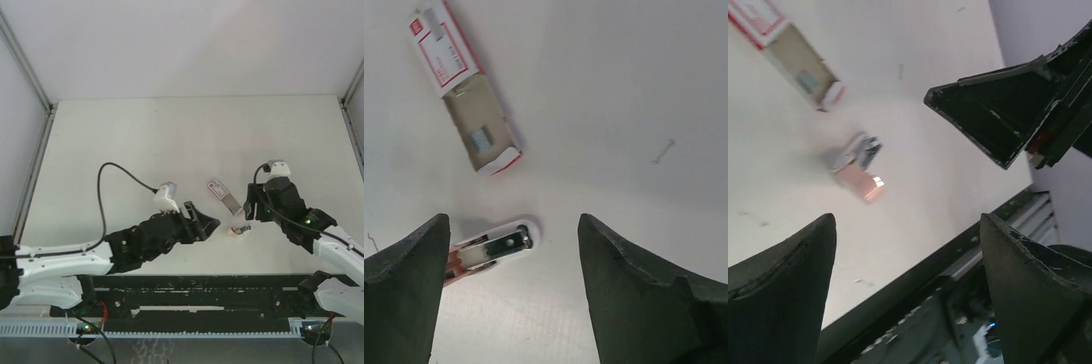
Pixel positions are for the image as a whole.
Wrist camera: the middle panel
How far sideways must you move the gripper to be aligned with the flat box at pixel (x=462, y=91)? Tell me briefly.
Estimate: 0.040m left.
Can you tell how far the flat box at pixel (x=462, y=91) is from the camera? Tell me briefly.
Close to 0.253m.
Please estimate the fingertips' distance from the loose bent staple at pixel (x=663, y=152). Tell me briefly.
Looks like 0.139m.
